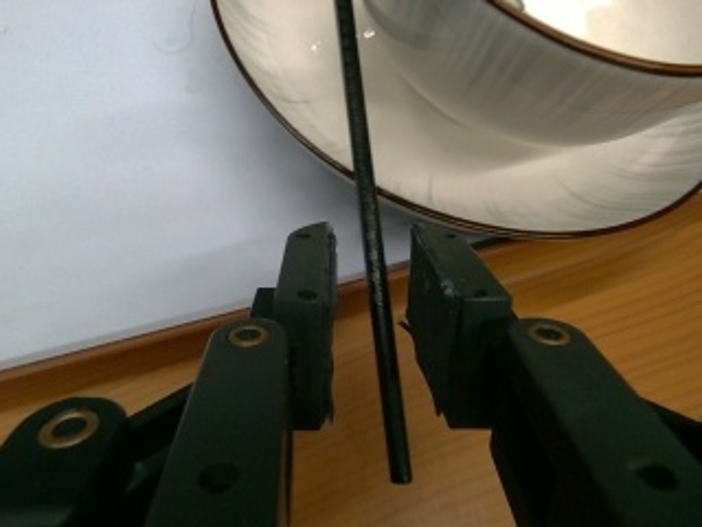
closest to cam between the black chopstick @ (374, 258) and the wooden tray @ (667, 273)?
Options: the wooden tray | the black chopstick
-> the black chopstick
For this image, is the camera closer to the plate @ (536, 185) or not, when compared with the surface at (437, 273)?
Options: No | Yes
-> No
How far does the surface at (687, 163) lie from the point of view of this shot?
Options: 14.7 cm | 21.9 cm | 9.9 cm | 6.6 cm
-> 14.7 cm
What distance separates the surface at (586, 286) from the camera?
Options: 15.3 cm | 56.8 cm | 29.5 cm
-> 15.3 cm
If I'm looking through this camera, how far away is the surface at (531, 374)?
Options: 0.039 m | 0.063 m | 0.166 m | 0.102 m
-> 0.063 m
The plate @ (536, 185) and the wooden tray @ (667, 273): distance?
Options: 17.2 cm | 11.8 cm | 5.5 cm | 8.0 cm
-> 5.5 cm
